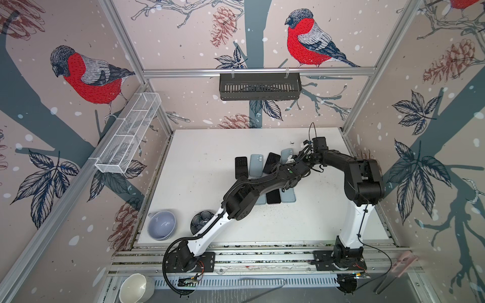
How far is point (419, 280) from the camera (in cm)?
70.4
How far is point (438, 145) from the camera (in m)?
0.631
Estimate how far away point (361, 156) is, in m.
1.116
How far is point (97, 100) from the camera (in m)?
0.712
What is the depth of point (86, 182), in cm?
59.6
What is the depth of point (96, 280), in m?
0.674
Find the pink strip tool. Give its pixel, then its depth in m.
(407, 259), 0.751 m
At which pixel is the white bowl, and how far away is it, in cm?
(137, 287), 68.5 cm
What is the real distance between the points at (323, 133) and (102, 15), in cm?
128.2
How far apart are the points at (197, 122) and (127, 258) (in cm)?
80.9
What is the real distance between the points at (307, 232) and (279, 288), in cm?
25.3
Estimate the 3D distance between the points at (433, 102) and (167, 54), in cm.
114.4
